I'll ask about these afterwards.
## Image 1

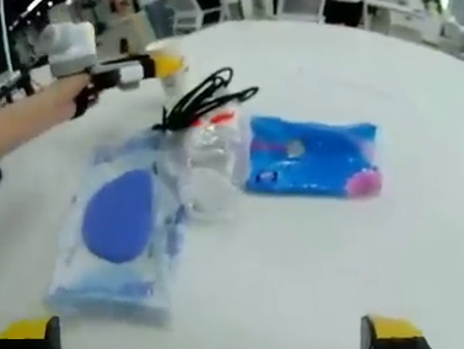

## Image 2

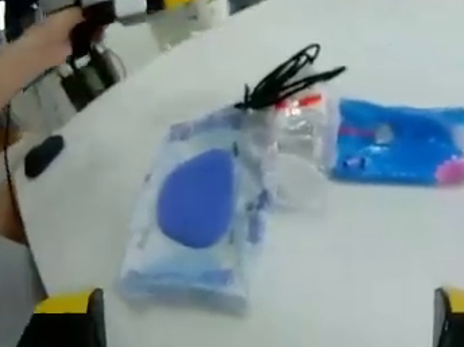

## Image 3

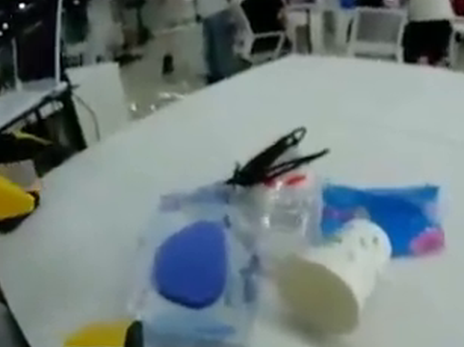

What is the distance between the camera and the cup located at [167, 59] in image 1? 0.33 m
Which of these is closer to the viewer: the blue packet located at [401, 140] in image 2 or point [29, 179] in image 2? the blue packet located at [401, 140] in image 2
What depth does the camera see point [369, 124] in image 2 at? 0.23 m
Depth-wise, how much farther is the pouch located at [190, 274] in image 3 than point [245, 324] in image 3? 0.06 m
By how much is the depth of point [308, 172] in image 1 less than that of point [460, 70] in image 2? 0.06 m
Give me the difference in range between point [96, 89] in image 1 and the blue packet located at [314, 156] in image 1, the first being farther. 0.05 m
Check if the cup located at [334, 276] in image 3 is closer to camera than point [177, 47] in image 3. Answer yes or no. yes
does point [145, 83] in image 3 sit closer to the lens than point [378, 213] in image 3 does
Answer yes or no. no
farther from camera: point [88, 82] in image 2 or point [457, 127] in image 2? point [88, 82] in image 2
